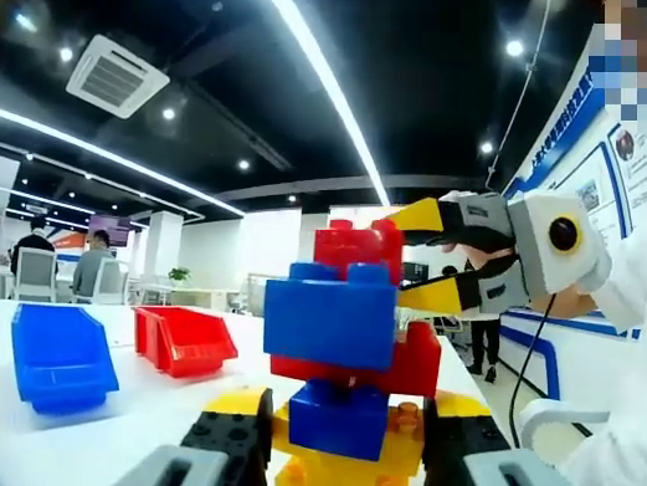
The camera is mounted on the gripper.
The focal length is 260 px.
depth order point (x=335, y=163) vs point (x=153, y=260) - farther: point (x=153, y=260)
camera-nearest of point (x=230, y=261) and point (x=299, y=170): point (x=299, y=170)
point (x=267, y=95) camera distance (centimetres): 250
estimated depth of point (x=275, y=400) (centimetres): 25
d(point (x=299, y=170), point (x=132, y=286)) (centimetres): 410
depth at point (x=132, y=286) (centimetres): 435
Distance (point (x=335, y=163), point (x=230, y=261)) (centimetres): 309
